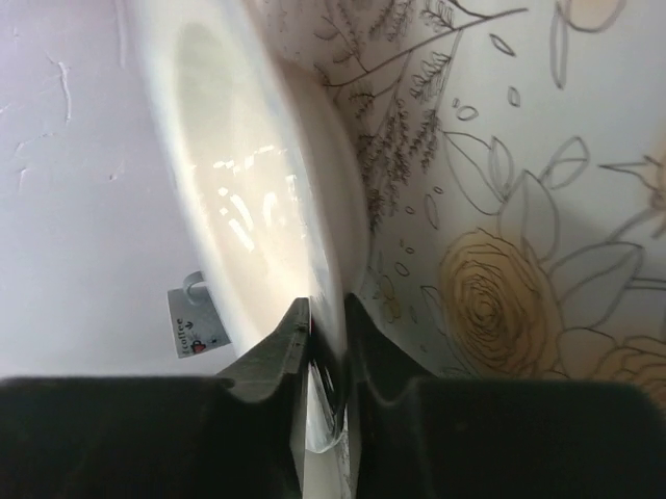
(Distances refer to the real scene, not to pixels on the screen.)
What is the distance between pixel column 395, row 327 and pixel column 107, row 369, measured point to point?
61.3 centimetres.
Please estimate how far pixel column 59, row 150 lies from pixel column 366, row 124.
40.2 centimetres.
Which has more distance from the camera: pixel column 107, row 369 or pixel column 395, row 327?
Pixel column 107, row 369.
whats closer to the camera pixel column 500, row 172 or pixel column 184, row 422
Pixel column 184, row 422.
